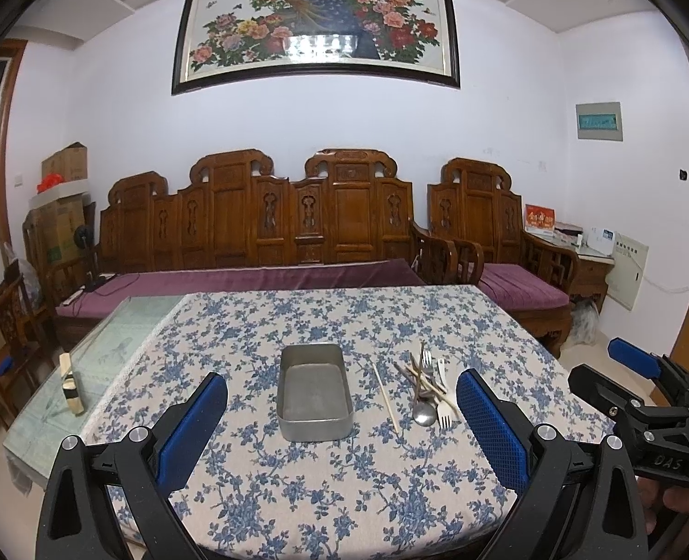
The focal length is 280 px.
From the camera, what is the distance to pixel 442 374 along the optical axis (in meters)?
0.557

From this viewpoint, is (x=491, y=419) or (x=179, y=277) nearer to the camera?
(x=491, y=419)

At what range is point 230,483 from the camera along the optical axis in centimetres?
31.2

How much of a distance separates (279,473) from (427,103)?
1.860 m

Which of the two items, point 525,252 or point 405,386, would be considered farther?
point 525,252

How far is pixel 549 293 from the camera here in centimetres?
116.2

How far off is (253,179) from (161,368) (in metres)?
1.251

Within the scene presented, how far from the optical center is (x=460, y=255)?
4.099 feet

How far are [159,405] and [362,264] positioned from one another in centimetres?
126.3

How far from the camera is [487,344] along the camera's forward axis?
0.656 meters

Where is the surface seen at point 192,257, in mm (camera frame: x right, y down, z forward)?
(-909, -143, 1527)

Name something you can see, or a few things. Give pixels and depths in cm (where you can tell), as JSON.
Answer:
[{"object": "small wooden block", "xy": [71, 385]}, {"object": "empty grey metal tray", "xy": [313, 429], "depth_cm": 38.9}, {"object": "table", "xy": [295, 510], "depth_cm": 28.3}, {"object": "carved wooden sofa", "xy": [259, 238], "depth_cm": 154.9}]

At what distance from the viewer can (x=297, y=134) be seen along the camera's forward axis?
4.827ft

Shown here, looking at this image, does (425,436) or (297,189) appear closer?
(425,436)

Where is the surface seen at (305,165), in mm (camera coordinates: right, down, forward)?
(-223, -656, 1520)

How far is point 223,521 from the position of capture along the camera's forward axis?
0.814 ft

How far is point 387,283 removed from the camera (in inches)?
51.27

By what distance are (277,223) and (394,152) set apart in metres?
0.798
